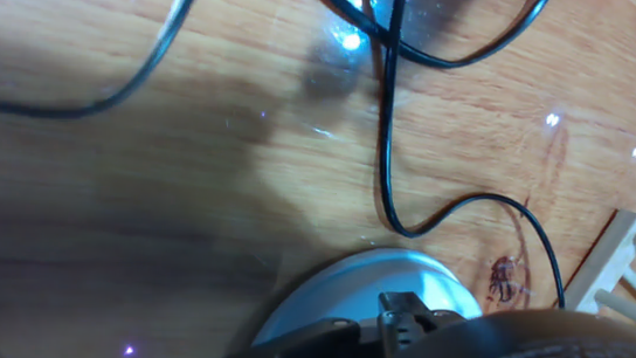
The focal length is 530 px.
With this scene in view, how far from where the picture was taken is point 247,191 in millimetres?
218

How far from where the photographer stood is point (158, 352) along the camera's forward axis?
0.22 m

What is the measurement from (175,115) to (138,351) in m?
0.10

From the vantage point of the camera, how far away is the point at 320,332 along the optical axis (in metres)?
0.13

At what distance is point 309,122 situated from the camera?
0.731ft

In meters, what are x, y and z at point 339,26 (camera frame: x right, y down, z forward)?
(0.009, -0.062, 0.216)

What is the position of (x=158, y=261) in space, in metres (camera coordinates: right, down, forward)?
(-0.063, 0.033, 0.209)

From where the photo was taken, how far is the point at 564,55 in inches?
11.18

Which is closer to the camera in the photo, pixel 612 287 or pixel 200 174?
pixel 200 174

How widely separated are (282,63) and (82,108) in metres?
0.08

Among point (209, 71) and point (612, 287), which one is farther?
point (612, 287)

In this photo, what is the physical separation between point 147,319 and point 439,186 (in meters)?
0.15

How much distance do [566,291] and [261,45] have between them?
0.26m

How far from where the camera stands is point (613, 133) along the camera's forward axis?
1.065 ft

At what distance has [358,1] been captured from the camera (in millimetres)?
217

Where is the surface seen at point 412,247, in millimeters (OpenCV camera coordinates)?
(48, 35, 272)

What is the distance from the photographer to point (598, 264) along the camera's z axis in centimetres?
34.0

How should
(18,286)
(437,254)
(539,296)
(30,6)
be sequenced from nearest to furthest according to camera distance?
(30,6) < (18,286) < (437,254) < (539,296)

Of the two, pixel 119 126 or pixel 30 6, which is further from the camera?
pixel 119 126

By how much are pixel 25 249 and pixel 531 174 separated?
25.2 cm

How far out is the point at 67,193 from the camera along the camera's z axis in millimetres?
185

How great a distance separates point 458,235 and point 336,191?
3.39 inches

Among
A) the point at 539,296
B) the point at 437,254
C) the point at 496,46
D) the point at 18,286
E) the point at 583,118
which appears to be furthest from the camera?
the point at 539,296
